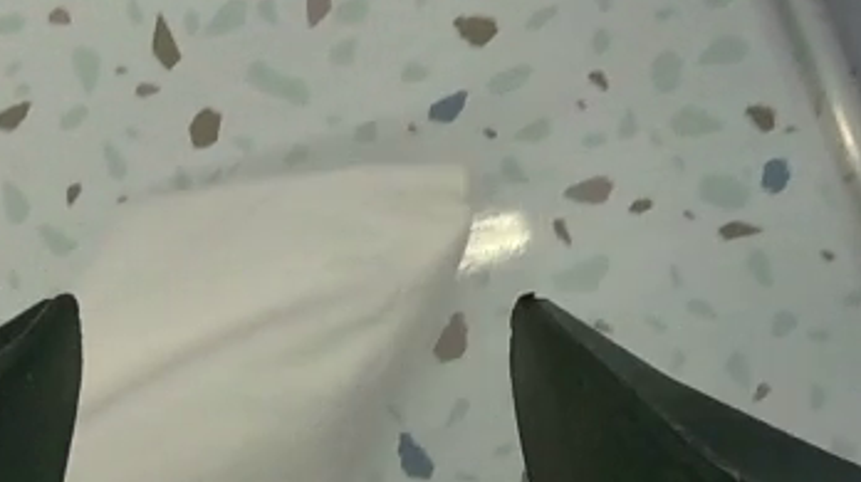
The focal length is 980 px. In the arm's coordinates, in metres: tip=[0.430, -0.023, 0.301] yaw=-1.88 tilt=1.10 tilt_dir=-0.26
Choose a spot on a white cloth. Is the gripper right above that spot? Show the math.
White cloth: at (251, 312)
Going straight down, the gripper lands at: (352, 387)
Offset right in the image ≈ -0.043 m
Offset up in the image ≈ 0.032 m
Image right, in the arm's axes = (cos(yaw), sin(yaw)) = (cos(-1.88), sin(-1.88)) = (-0.304, -0.953)
Image up, in the arm's axes = (-sin(yaw), cos(yaw)) = (0.953, -0.304)
Move = offset right × image right + offset up × image up = -0.043 × (-0.304, -0.953) + 0.032 × (0.953, -0.304) = (0.044, 0.031) m
Goal = tip + move = (0.430, -0.023) + (0.044, 0.031) = (0.474, 0.008) m
Distance to move = √(0.044² + 0.031²) = 0.054 m
Lined up (within 0.02 m)? 0.054 ≥ 0.02, so no
